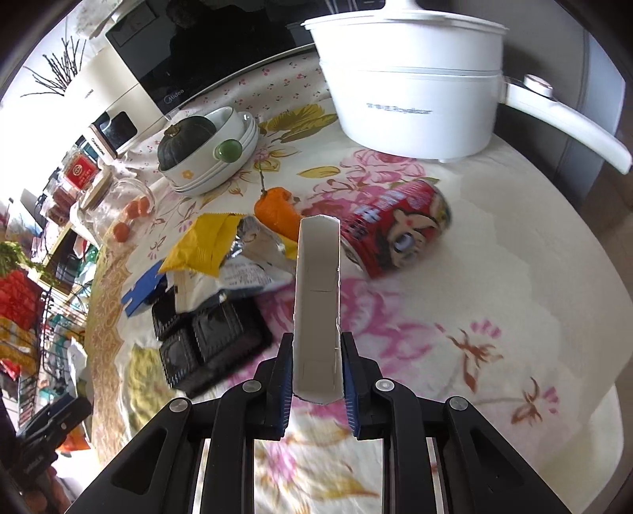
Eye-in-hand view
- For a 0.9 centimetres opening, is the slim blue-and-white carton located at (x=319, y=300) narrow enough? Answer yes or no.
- No
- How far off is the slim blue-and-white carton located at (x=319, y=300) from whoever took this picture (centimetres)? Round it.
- It's about 11 centimetres away.
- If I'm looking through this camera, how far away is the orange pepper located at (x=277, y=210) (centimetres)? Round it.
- 22 centimetres, roughly.
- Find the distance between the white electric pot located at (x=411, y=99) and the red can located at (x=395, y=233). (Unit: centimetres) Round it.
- Close to 14 centimetres.
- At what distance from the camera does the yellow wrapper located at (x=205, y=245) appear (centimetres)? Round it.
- 18 centimetres, roughly.
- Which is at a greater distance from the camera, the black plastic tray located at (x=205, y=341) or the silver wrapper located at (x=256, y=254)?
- The farther one is the silver wrapper.
